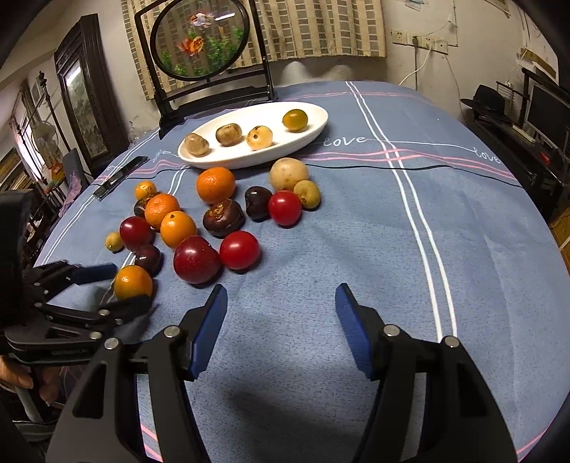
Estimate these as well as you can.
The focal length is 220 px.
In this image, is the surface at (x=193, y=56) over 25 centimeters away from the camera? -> Yes
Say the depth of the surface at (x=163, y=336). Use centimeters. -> 6.9 centimeters.
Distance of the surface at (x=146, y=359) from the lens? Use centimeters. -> It's about 5.9 centimeters away.
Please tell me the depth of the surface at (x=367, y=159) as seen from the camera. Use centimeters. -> The depth is 24.8 centimeters.
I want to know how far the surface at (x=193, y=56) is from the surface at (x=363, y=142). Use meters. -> 0.531 meters or so.
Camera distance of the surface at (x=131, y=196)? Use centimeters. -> It's about 31.6 centimeters away.
